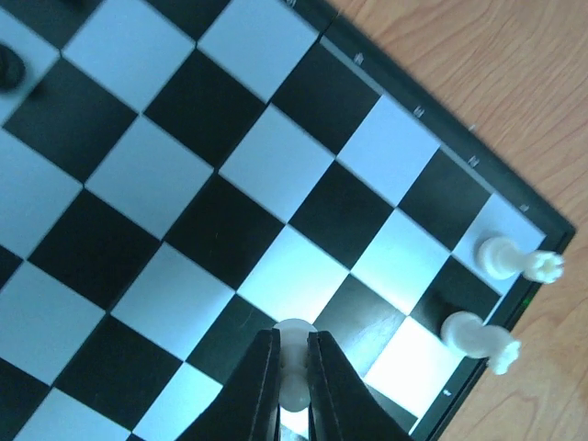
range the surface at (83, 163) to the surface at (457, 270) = 14.9 cm
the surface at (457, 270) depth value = 15.0 cm
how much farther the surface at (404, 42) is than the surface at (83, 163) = 3.5 cm
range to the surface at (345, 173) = 13.9 cm
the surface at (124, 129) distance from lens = 12.4 cm
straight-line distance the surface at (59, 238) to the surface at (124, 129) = 4.4 cm
